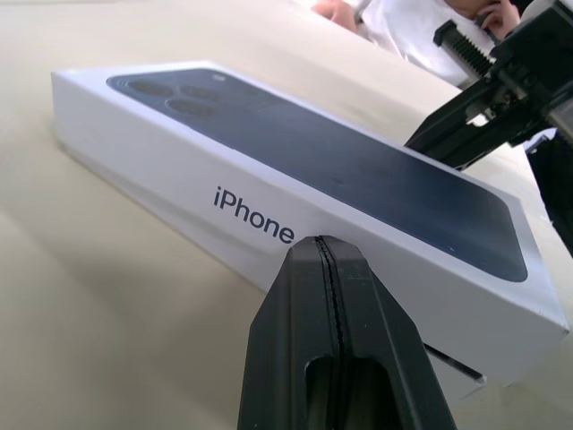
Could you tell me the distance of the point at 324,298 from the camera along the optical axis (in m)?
0.068

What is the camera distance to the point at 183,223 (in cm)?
11.7

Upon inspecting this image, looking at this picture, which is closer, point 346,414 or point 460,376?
point 346,414

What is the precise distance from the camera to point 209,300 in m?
0.108

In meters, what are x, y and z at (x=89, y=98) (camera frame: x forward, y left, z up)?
(0.116, 0.066, 0.039)

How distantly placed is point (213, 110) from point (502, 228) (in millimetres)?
114

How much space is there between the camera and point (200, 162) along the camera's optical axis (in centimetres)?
10.6

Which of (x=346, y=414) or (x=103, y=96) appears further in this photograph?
(x=103, y=96)

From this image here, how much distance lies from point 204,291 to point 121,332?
1.07 inches

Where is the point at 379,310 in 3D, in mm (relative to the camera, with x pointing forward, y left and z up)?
(65, -17, -18)

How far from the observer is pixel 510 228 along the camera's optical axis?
12.9 cm

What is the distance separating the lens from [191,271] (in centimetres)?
11.4

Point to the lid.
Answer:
(269,193)

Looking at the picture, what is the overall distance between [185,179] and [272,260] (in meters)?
0.037

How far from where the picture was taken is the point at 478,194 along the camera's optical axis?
14.6 cm

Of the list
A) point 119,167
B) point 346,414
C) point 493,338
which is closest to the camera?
point 346,414

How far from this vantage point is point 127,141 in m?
0.115

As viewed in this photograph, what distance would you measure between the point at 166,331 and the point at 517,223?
13.4 centimetres
